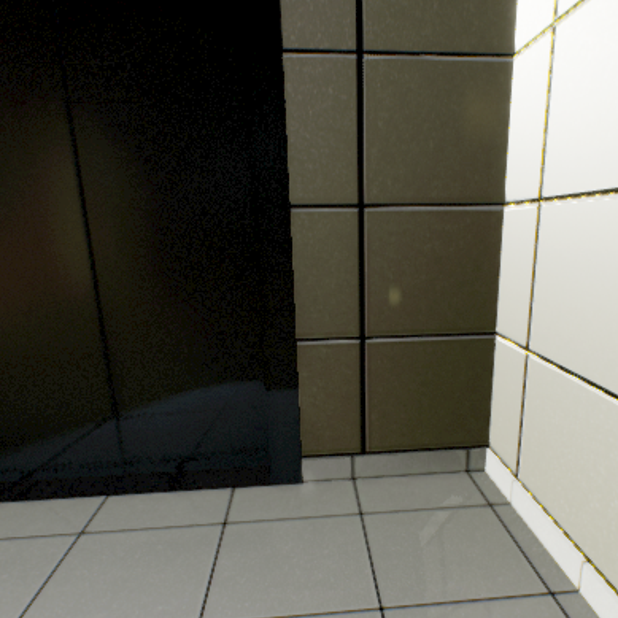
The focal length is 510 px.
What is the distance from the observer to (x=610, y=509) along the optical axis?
1.21 metres

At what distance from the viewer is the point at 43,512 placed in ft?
6.46

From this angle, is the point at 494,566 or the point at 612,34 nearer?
the point at 612,34

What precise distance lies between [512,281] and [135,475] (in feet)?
5.74

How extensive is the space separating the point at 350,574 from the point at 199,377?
1.04 m

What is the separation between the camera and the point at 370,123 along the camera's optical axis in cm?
191

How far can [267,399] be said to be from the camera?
6.62 ft

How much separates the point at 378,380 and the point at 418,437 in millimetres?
314

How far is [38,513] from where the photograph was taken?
1958mm

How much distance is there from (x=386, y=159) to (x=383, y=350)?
71cm

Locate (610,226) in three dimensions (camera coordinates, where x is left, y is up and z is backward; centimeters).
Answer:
(-77, 20, -126)

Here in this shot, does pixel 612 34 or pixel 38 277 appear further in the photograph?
pixel 38 277

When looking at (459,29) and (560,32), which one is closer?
(560,32)

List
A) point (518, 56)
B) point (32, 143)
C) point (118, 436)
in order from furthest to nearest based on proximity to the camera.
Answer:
point (118, 436)
point (32, 143)
point (518, 56)

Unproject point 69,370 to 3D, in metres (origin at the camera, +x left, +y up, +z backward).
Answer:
(0.96, -0.27, -2.14)

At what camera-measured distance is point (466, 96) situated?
1901mm

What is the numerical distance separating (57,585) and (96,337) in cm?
94

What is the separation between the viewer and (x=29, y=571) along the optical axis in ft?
5.26

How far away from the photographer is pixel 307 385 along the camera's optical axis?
2044mm

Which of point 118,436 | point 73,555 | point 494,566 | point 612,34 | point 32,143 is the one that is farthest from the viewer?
point 118,436

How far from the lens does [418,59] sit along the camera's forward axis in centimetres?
188

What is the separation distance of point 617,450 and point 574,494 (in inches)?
10.9

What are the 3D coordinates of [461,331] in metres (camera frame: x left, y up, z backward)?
(-0.62, -0.10, -2.02)
